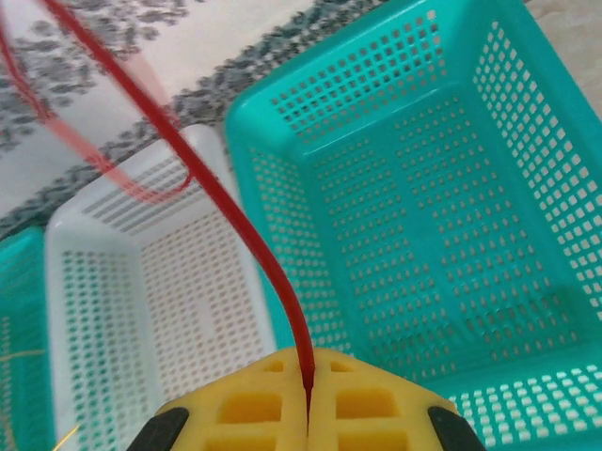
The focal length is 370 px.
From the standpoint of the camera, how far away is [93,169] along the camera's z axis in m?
0.471

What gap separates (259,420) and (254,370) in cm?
1.0

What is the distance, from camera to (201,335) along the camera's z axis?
1.447ft

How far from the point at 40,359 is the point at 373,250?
0.529m

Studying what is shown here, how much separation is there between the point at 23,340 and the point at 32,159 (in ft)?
1.074

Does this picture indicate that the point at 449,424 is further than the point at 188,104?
No

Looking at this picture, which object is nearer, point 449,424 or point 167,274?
point 449,424

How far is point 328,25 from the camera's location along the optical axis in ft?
1.249

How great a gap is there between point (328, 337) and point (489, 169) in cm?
21.9

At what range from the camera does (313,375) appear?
0.249 ft

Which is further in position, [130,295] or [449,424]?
[130,295]

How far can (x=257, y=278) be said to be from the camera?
314 millimetres

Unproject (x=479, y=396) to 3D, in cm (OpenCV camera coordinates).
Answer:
(14.4, 13.5, 29.6)

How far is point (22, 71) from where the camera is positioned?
1.073 feet

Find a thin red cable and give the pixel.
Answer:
(275, 267)

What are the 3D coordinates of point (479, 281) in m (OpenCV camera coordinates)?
(0.161, 0.047, 0.334)

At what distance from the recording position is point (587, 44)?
13.80 inches

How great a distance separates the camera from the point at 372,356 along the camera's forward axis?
360mm
